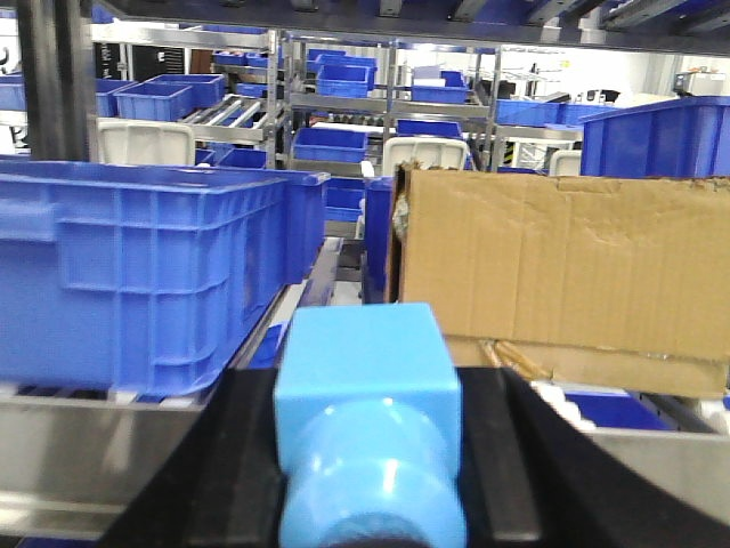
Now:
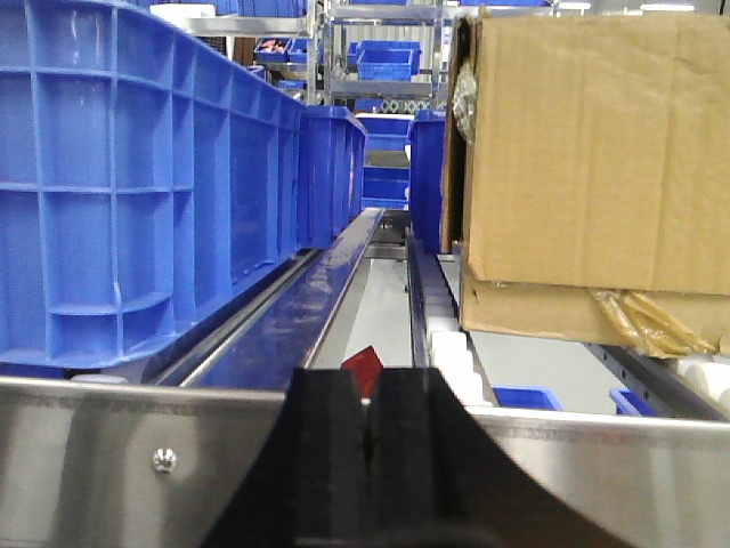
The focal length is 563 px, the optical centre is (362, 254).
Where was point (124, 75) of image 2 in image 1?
[204, 227]
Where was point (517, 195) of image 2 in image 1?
[432, 279]
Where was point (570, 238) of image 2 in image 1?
[464, 306]
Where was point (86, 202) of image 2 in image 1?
[177, 299]
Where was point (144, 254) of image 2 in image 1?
[204, 323]
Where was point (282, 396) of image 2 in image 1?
hidden
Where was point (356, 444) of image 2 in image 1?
on the gripper
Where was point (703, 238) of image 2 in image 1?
[541, 309]
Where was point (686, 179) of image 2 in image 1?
[531, 274]
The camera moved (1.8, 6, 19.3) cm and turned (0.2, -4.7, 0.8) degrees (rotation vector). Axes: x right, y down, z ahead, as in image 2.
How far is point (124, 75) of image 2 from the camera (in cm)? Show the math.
Match in image 1: (204, 227)
Lens distortion: small
Without the rotation = (204, 227) rotated by (-0.2, 4.7, -0.8) degrees = (252, 231)
Shift in y = 231 - 75 = 156 px
Pixels from centre = 231 - 254 = -23 px
Depth = (focal length * move down - pixels from centre * move ahead) / shift = (563 * 6 - (-23) * 19.3) / 156 = (3378 - (-443.9)) / 156 = 3821.9 / 156 = 24.5 cm
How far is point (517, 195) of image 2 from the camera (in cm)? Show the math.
Match in image 1: (432, 279)
Lens distortion: small
Without the rotation = (432, 279) rotated by (-0.2, 4.7, -0.8) degrees = (480, 280)
Shift in y = 280 - 195 = 85 px
Pixels from centre = 280 - 254 = 26 px
Depth = (focal length * move down - pixels from centre * move ahead) / shift = (563 * 6 - 26 * 19.3) / 85 = (3378 - 501.8) / 85 = 2876.2 / 85 = 33.8 cm
